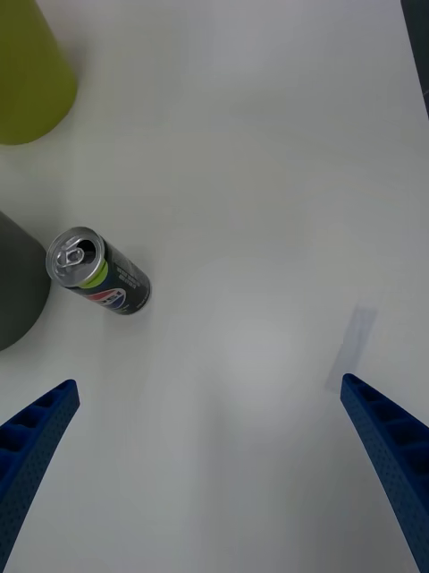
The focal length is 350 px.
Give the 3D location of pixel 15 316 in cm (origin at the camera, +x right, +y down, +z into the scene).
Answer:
(-20.9, 3.0, 36.9)

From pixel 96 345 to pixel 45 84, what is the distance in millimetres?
336

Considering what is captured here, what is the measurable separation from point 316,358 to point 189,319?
0.129 meters

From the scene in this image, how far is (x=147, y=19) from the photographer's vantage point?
507 millimetres

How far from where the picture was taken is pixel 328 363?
1.055ft

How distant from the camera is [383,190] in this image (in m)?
0.358

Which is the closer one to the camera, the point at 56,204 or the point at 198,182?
the point at 198,182

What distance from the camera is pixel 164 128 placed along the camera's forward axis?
44.0 cm

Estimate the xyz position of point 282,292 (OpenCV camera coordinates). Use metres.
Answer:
(0.069, 0.004, 0.349)

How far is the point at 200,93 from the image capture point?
44.5cm

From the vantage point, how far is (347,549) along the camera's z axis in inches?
11.02

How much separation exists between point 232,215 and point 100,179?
0.180 meters

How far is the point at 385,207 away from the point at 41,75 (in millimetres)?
433

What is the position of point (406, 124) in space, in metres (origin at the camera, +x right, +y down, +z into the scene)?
(0.208, -0.176, 0.375)

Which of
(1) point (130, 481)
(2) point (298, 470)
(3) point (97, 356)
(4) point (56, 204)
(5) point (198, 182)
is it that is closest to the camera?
(2) point (298, 470)

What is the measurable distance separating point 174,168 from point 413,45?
30.9cm

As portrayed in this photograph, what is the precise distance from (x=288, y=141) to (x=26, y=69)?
1.046 ft

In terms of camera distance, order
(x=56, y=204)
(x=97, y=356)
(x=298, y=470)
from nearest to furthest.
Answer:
(x=298, y=470) < (x=97, y=356) < (x=56, y=204)

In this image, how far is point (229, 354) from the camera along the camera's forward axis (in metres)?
0.342

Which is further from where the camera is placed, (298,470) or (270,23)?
(270,23)

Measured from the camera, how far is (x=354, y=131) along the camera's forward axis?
385 mm

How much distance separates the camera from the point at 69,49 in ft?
1.717
